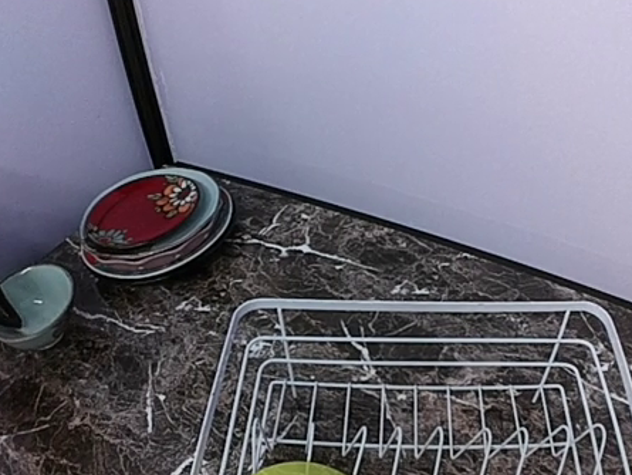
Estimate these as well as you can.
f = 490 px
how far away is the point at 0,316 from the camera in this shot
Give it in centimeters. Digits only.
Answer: 45.9
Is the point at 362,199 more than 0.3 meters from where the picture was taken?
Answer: yes
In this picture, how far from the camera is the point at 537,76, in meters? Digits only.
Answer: 0.446
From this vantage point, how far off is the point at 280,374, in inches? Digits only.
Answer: 18.4
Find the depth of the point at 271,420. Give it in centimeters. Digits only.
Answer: 42.8
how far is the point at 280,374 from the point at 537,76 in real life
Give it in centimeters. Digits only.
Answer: 40.0
